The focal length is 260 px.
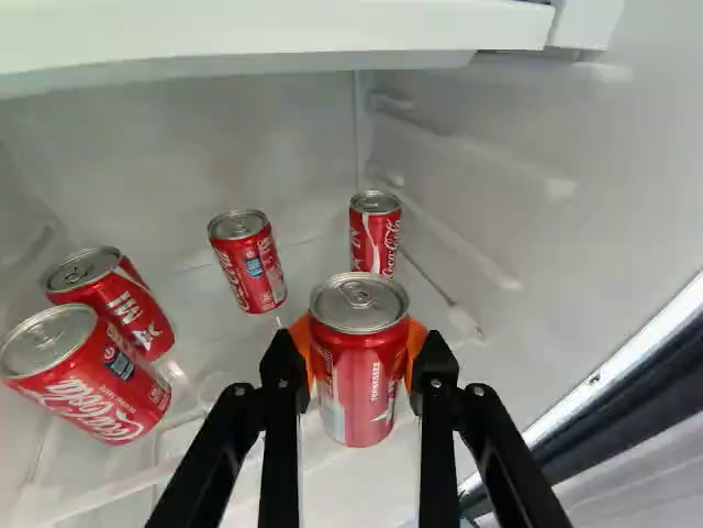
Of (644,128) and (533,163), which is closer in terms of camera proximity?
(644,128)

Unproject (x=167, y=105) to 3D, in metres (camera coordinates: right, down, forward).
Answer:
(-0.217, -0.190, 0.285)

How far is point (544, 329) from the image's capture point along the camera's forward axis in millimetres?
209

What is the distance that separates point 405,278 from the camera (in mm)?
367

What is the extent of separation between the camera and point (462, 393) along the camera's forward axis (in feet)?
0.418

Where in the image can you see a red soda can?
[359, 380]

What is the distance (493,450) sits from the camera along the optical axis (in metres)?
0.099

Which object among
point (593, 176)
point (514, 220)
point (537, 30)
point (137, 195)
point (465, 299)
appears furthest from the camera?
point (137, 195)

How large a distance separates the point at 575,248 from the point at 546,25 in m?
0.124

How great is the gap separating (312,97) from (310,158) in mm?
77

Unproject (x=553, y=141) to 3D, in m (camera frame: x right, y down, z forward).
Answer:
(0.118, -0.085, 0.163)

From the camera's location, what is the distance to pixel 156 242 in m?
0.354

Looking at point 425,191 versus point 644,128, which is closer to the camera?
point 644,128

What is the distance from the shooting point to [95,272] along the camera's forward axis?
19.6cm

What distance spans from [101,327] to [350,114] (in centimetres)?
37.0

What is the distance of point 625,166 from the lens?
0.136 metres

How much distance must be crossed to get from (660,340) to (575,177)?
109 millimetres

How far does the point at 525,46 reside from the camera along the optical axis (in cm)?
11.3
